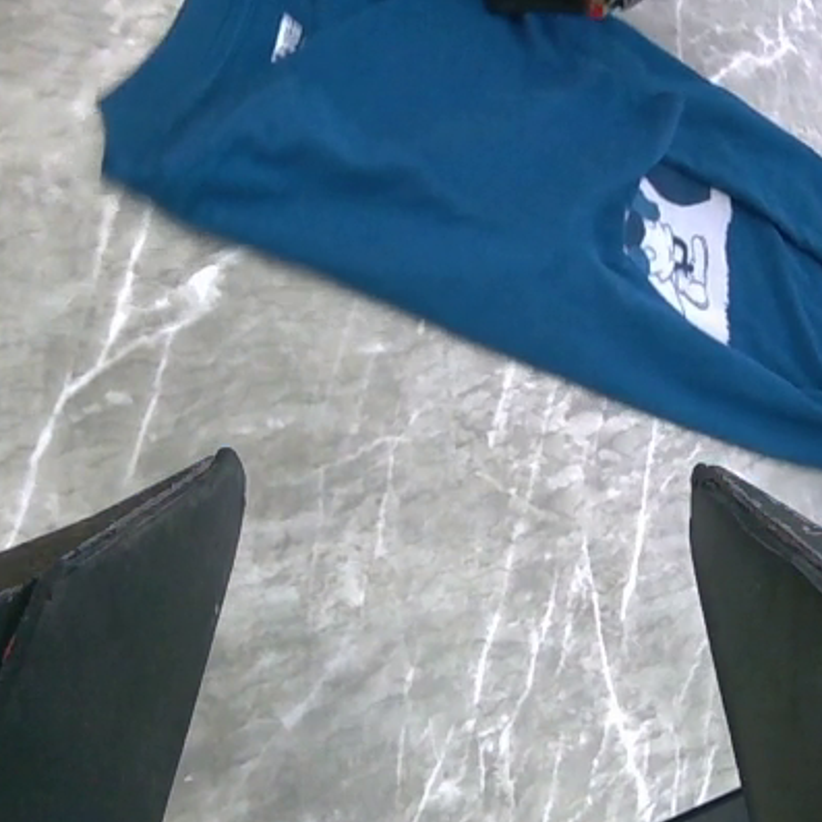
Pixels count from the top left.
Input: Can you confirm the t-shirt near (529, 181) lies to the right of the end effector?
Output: yes
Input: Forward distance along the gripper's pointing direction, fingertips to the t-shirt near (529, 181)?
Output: 0.266 meters
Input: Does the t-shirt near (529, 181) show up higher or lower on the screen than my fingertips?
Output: higher
